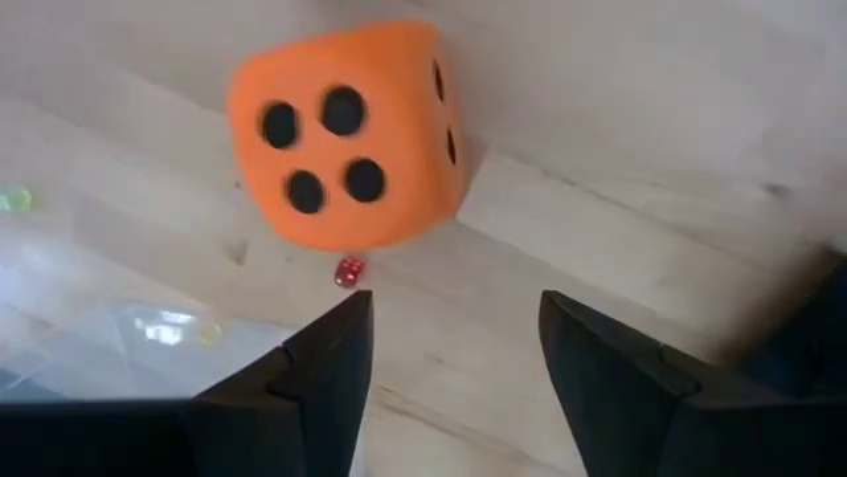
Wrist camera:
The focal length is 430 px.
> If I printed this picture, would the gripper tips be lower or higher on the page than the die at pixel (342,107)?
lower
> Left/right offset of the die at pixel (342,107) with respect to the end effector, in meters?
left by 0.039 m
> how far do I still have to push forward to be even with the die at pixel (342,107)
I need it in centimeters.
6.2 cm
